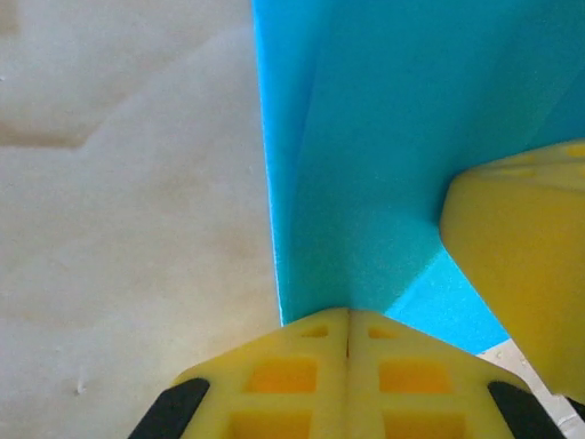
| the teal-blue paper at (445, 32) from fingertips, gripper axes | Right by 1.7 cm, up by 5.9 cm and forward by 1.3 cm. |
